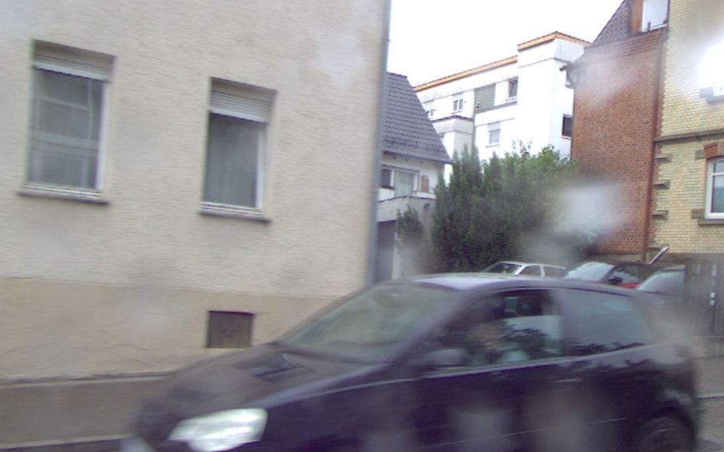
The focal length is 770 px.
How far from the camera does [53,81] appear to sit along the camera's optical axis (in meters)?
8.63

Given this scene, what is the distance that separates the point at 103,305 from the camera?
8343 mm

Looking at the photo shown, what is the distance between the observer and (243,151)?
9.76m

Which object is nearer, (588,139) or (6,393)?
(6,393)

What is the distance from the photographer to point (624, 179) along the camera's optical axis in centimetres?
2169

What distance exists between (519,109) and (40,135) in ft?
119

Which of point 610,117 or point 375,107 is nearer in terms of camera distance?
point 375,107

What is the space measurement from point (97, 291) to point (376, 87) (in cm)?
428

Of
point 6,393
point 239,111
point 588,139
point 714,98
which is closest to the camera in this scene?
point 6,393

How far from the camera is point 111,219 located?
8.42m

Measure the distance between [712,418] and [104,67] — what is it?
6.83 m

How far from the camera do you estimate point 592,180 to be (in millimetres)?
22861

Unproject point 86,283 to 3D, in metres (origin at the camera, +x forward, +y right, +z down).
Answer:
(8.26, -2.93, 0.59)

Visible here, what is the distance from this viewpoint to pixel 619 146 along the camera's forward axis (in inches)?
867

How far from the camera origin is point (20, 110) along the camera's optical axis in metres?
8.09

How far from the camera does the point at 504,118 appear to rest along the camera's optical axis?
4371 centimetres

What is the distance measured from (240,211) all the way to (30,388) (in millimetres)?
2935

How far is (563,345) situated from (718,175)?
54.2 ft

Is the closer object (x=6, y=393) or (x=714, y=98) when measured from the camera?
(x=6, y=393)

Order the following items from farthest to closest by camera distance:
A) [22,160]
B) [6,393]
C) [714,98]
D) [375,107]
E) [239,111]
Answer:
[714,98], [375,107], [239,111], [22,160], [6,393]

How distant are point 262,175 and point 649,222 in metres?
14.5

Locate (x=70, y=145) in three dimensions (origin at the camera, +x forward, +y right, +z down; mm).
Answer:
(8660, -3220, -847)

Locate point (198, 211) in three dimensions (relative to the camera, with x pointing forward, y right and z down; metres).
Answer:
(8.94, -1.87, -0.15)
